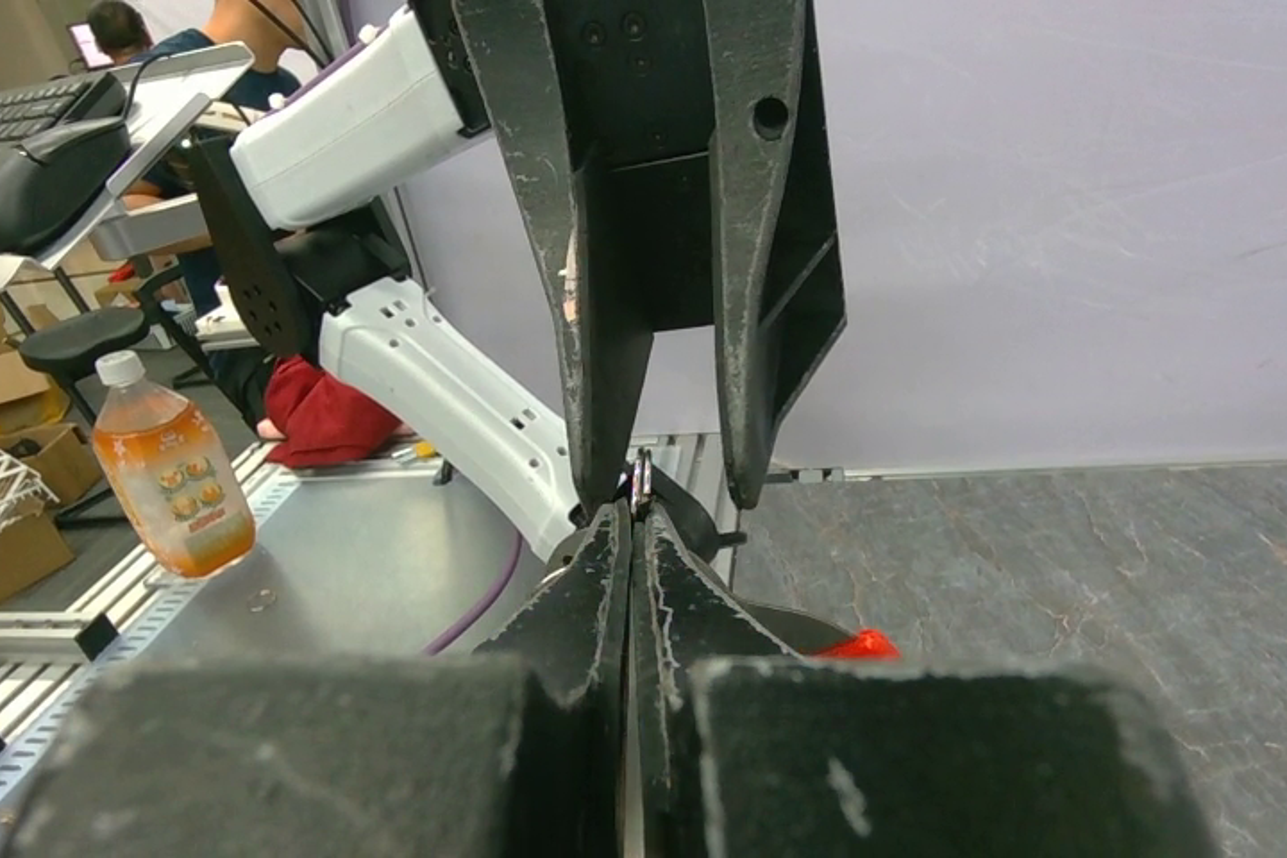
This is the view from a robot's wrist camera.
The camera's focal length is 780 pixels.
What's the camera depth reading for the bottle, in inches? 24.2 in
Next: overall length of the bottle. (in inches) 7.8 in
